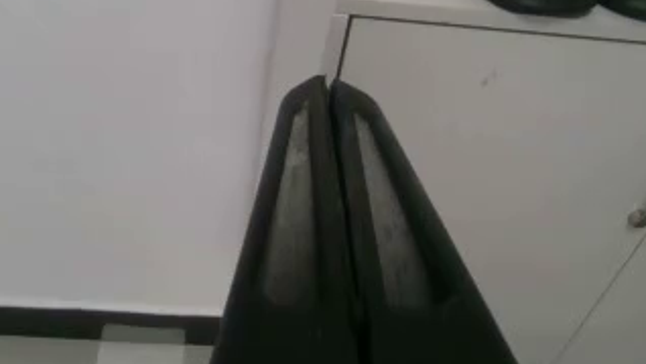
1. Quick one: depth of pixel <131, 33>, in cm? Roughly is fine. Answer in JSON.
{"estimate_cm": 54}
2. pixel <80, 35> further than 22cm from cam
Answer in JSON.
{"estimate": true}
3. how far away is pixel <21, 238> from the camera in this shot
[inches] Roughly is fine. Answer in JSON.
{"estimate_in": 28}
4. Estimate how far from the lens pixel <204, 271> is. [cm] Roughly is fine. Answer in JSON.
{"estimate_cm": 77}
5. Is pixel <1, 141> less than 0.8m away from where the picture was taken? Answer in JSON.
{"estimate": true}
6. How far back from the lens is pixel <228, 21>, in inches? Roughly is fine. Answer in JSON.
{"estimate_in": 21}
